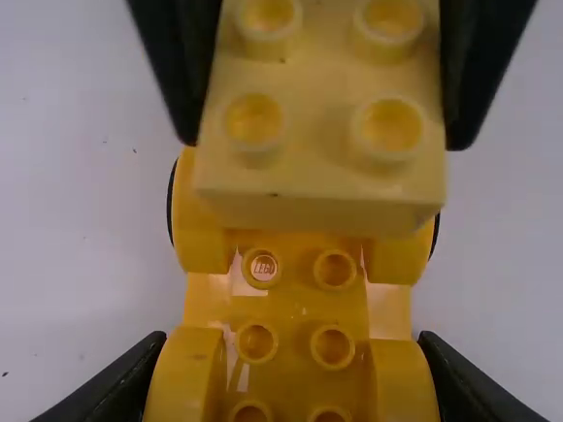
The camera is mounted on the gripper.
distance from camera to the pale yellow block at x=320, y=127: 2.0in.
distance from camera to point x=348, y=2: 2.2in.
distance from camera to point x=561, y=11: 4.8in.
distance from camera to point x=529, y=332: 3.8in.
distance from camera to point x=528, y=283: 4.0in.
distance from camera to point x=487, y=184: 4.3in.
